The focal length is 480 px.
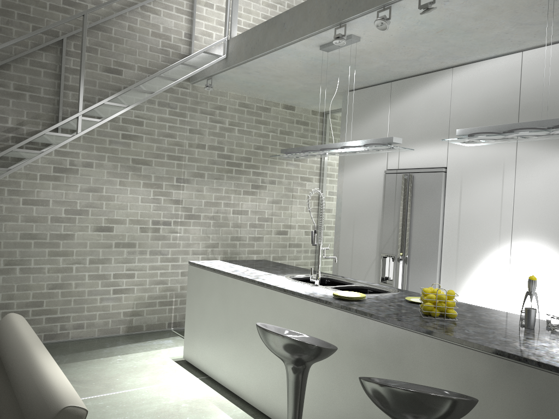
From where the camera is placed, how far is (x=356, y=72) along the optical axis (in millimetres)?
5031

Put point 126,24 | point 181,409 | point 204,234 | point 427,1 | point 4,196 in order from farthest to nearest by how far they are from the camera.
point 204,234
point 126,24
point 4,196
point 181,409
point 427,1

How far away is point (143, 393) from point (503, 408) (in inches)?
110

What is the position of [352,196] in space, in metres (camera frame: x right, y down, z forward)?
(0.85, -0.15, 5.63)

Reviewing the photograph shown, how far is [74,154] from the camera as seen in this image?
5144 mm

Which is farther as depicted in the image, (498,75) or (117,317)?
(117,317)

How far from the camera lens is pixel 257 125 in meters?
6.47

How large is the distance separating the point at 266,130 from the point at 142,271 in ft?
8.10

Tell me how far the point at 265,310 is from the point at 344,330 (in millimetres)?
858

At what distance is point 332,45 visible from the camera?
413cm

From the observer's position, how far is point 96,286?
5.33 metres

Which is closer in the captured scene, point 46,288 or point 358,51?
point 358,51

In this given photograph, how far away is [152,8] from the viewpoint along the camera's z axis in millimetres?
5578

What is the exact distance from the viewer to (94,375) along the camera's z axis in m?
4.23

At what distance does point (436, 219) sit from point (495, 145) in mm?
860

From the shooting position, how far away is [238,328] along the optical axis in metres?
3.94

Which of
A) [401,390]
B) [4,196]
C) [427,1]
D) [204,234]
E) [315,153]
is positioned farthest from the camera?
[204,234]

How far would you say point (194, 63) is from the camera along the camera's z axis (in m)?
5.42

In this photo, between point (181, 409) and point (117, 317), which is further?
point (117, 317)

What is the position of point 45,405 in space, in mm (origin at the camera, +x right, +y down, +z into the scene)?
(-979, 817, 2021)

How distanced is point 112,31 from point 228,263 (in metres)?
2.88

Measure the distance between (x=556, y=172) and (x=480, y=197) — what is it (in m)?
0.67

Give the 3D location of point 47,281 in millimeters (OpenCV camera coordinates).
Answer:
(-2410, 752, 5035)
